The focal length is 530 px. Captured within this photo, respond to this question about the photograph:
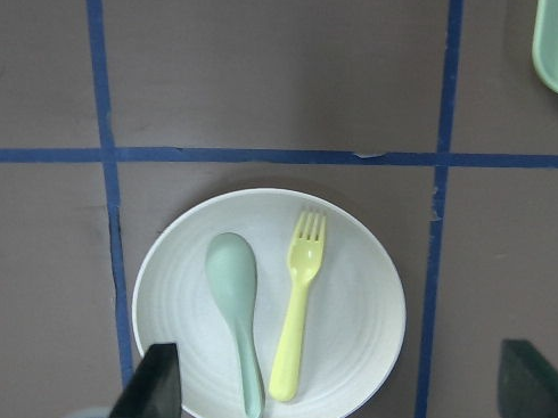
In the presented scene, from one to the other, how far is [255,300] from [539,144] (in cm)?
23.9

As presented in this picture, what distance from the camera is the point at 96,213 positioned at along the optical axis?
39.3cm

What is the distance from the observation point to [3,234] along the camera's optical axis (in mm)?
396

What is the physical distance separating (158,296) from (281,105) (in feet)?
0.54

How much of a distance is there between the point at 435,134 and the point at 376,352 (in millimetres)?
169

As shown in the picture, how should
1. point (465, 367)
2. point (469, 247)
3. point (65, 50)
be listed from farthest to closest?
point (465, 367), point (469, 247), point (65, 50)

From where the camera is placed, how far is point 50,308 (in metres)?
0.41

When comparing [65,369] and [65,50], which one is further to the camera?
[65,369]

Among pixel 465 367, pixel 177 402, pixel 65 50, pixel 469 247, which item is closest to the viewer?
pixel 177 402

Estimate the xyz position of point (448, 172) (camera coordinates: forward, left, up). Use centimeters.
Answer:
(38.4, -12.3, 2.7)

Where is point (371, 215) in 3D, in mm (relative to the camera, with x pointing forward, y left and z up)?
(394, -69, -5)

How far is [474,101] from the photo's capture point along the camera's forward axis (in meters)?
0.37

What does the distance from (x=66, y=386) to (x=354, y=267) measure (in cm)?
25.0

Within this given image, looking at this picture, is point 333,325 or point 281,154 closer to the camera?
point 281,154

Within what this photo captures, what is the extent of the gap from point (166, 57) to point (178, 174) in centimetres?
8.1

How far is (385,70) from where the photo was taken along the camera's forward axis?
36.6cm

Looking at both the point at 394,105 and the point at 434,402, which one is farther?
the point at 434,402

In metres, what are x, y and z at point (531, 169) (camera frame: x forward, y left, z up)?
(0.383, -0.184, 0.029)

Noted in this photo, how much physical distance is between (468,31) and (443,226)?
13.8cm

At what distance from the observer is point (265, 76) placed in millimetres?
368

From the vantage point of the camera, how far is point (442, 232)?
0.40 metres

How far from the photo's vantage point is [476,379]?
428 mm

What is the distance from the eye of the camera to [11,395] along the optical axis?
0.43m
